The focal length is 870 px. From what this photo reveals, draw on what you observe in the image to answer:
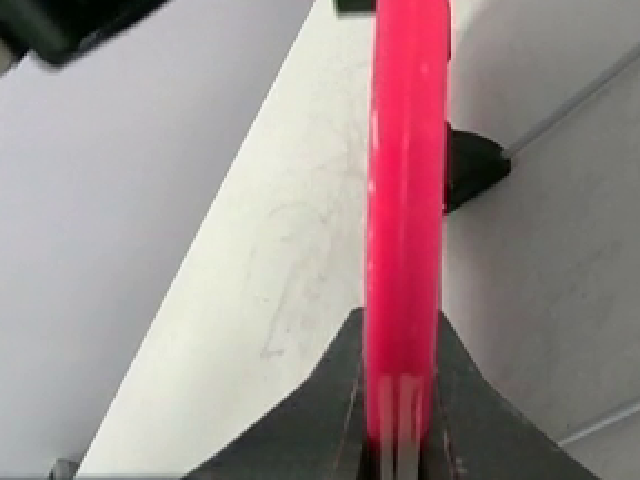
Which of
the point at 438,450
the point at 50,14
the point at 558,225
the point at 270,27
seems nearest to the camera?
the point at 438,450

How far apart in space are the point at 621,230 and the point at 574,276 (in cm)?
2.6

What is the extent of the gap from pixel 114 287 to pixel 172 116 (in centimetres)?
16.7

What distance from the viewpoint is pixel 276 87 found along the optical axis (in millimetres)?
761

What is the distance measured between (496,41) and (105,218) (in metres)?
0.457

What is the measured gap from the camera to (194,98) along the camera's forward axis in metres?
0.800

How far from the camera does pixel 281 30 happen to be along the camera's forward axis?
2.647 feet

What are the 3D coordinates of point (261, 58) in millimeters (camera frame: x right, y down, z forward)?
(-53, -167, 809)

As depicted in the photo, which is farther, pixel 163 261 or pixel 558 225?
pixel 163 261

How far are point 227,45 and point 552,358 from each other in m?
0.551

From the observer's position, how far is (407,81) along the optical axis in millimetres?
83

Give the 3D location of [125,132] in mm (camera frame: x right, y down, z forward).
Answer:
(-171, -96, 788)

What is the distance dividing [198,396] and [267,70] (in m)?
0.330

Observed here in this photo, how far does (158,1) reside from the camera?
0.614 feet

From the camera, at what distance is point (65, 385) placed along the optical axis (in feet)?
2.731

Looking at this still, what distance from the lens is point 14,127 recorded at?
0.758 metres

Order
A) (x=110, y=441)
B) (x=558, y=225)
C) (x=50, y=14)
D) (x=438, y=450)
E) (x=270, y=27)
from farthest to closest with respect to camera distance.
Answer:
(x=270, y=27)
(x=110, y=441)
(x=558, y=225)
(x=50, y=14)
(x=438, y=450)

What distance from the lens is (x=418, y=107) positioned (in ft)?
0.272

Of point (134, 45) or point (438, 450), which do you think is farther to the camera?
point (134, 45)

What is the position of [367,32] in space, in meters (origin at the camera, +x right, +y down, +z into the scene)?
(0.035, -0.150, 0.625)

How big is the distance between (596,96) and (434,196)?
0.987 feet

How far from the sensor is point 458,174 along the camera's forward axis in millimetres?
408
